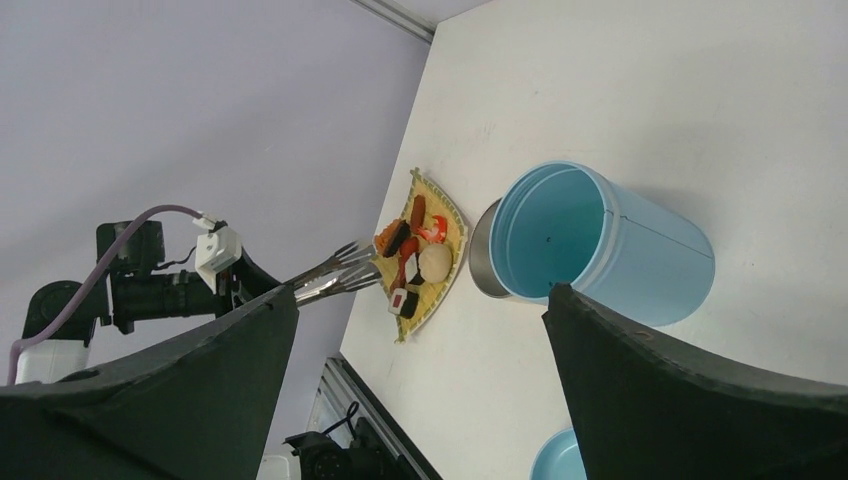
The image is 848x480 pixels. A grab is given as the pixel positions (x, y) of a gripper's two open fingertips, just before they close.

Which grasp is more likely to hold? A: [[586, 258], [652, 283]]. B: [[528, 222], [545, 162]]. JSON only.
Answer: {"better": "A", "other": "finger_hits_object"}

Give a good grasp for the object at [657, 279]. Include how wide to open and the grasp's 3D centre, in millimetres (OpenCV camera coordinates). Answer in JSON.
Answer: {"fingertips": [[558, 324], [571, 292]], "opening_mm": 25, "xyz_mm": [102, 47, 313]}

